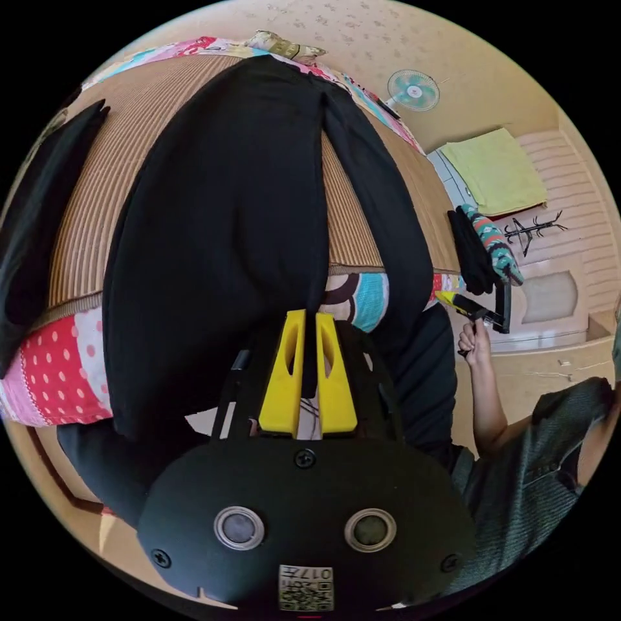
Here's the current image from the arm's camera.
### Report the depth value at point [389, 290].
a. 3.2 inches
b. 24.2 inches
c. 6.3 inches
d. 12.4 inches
d

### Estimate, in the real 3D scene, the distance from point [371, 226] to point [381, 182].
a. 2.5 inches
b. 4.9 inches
b

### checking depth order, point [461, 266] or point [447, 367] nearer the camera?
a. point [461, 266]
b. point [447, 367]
b

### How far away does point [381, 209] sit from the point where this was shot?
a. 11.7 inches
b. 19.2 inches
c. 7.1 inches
a

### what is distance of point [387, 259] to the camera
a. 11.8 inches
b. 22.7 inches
a

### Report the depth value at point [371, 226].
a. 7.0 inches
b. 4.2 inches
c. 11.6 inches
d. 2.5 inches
c

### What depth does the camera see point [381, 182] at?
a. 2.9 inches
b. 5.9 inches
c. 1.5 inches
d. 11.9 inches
d

